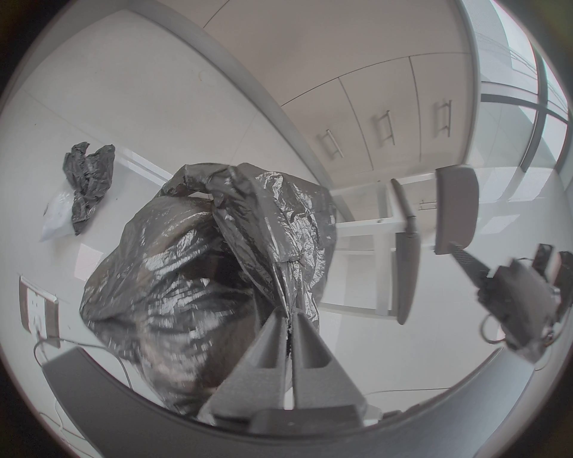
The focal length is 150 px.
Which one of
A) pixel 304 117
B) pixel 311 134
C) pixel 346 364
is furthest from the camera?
pixel 346 364

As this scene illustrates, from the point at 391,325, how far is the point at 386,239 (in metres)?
1.099

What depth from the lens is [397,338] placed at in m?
0.832

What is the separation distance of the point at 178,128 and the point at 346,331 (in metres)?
1.566

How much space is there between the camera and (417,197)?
72.6 centimetres

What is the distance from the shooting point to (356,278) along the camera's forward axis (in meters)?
1.255

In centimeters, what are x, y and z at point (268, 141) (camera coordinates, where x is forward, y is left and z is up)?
(57.5, 7.2, 35.8)

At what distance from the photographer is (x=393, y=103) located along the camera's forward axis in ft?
1.128

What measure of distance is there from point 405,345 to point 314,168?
1.376 meters

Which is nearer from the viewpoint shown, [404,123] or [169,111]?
[169,111]

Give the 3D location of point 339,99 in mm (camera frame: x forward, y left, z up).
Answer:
(397, -174, 426)

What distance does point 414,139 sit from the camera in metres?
0.433

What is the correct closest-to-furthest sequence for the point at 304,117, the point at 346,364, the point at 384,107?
the point at 384,107 → the point at 304,117 → the point at 346,364

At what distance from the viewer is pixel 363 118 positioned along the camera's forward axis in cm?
43.4

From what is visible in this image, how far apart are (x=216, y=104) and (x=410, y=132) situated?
68.5cm

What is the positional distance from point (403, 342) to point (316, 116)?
1.476 metres

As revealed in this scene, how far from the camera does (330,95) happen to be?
391 millimetres

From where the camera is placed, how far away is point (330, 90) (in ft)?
1.233

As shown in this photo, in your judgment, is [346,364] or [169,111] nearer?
[169,111]

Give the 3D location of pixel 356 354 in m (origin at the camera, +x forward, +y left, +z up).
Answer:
(0.939, -0.556, -0.988)

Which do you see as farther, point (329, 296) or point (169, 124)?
point (329, 296)

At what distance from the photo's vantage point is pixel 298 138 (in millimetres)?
648

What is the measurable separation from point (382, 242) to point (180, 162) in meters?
0.510
